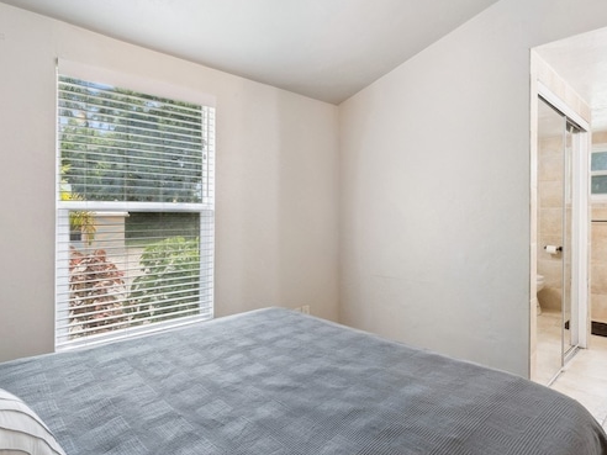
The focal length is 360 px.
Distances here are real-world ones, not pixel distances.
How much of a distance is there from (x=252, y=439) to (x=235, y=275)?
1866 millimetres

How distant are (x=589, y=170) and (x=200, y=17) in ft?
11.7

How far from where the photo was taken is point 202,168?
2.58m

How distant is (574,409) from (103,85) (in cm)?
262

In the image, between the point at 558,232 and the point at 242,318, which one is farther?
the point at 558,232

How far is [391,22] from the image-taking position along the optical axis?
234 cm

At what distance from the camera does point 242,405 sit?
3.67 feet

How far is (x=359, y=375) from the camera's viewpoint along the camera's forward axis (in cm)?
131

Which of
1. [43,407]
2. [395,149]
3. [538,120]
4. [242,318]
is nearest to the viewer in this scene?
[43,407]

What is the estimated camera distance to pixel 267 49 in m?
2.45

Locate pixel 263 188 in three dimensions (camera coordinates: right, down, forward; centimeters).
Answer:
(-32, -32, 291)

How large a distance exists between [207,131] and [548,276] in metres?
2.79

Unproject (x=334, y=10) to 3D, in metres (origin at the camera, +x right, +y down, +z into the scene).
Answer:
(0.19, -1.32, 2.15)

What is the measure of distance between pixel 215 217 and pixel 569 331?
3168 mm

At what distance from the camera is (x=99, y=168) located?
2.12m

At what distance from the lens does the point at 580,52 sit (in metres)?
2.25

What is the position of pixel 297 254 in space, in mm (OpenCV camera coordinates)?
(-47, 233, 3183)

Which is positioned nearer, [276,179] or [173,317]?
[173,317]

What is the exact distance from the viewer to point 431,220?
9.01 feet

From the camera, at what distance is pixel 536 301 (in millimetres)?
2336

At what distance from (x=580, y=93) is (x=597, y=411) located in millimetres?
2434

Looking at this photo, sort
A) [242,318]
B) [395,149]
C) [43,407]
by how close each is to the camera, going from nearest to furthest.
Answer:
[43,407] → [242,318] → [395,149]
